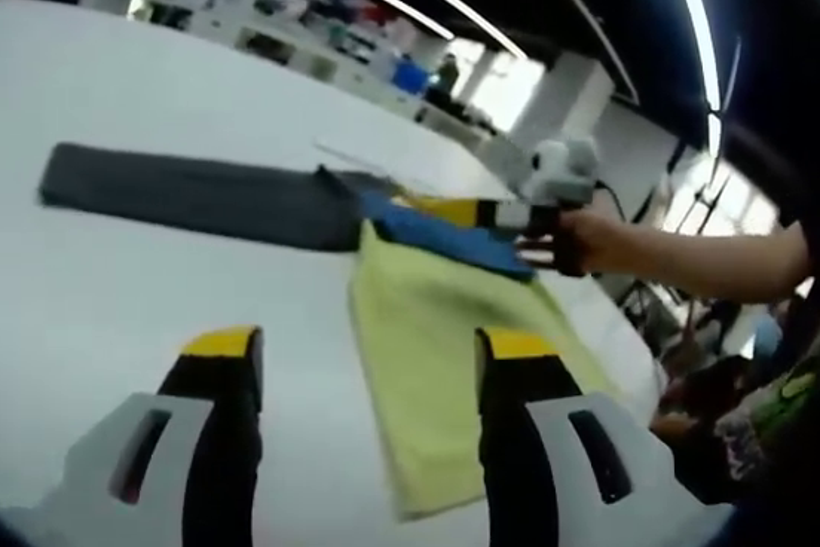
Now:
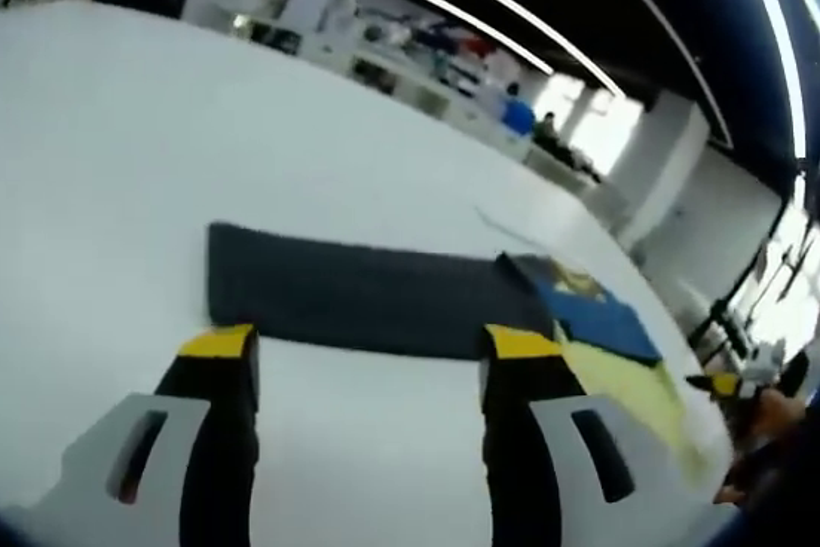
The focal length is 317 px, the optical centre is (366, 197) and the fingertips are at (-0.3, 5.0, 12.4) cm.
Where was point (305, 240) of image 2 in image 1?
[141, 154]
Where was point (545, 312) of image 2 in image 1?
[357, 212]
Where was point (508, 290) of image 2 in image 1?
[323, 195]
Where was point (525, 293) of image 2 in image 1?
[337, 197]
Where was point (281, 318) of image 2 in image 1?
[97, 201]
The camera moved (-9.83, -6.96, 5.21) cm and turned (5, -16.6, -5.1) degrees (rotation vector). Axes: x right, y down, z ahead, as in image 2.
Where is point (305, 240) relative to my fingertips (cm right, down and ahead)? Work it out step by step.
Same point in image 1: (141, 154)
Lens distortion: too large to triangulate
Depth by eye ≈ 25.0 cm
Right of the camera ≈ -5.0 cm
Down from the camera ≈ 3.5 cm
Offset = (right, down, depth) - fingertips = (-5.0, 3.5, 25.0) - (-0.3, 5.0, 12.4) = (-4.7, -1.5, 12.6) cm
Between the fingers? no
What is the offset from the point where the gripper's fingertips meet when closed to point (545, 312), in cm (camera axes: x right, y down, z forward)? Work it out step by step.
Same point in image 1: (357, 212)
Lens distortion: too large to triangulate
Depth by eye ≈ 28.4 cm
Right of the camera ≈ 19.2 cm
Down from the camera ≈ 12.4 cm
Offset = (right, down, depth) - fingertips = (19.2, 12.4, 28.4) - (-0.3, 5.0, 12.4) = (19.5, 7.4, 16.0) cm
Between the fingers? no
